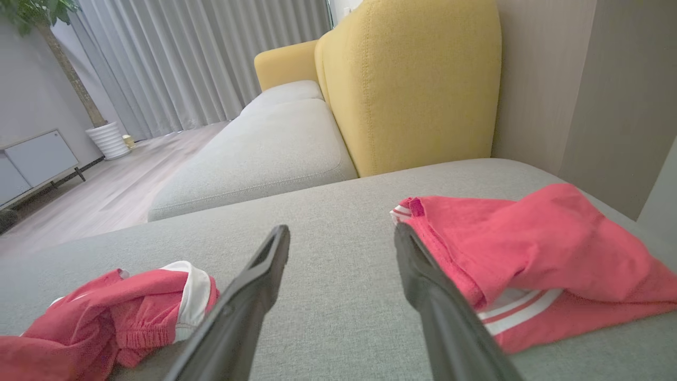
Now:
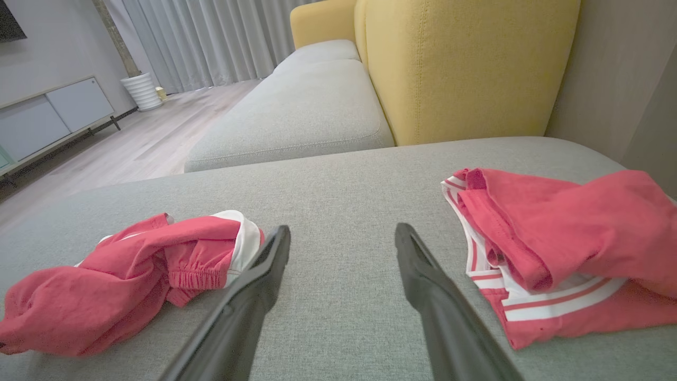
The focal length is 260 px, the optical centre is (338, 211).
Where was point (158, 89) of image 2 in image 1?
[126, 137]
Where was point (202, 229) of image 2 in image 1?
[148, 284]
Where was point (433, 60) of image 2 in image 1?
[379, 98]
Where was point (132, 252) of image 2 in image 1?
[76, 315]
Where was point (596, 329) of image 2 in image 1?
[537, 342]
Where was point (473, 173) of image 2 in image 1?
[414, 201]
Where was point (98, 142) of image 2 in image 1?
[61, 195]
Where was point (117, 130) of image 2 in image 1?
[82, 181]
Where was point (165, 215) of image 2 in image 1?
[118, 270]
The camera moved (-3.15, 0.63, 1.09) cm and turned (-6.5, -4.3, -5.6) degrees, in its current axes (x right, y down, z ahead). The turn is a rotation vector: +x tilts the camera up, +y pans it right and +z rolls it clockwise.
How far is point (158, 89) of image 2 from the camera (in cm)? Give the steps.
In image 1: (126, 137)
Lens distortion: small
Without the rotation = (126, 137) rotated by (6.5, 4.3, 5.6) degrees = (158, 90)
Parallax in y = 90 - 89 = 1 px, too small to triangulate
Estimated depth ~ 315.6 cm
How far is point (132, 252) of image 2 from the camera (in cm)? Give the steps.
In image 1: (76, 315)
Lens distortion: too large to triangulate
Estimated depth ~ 21.6 cm
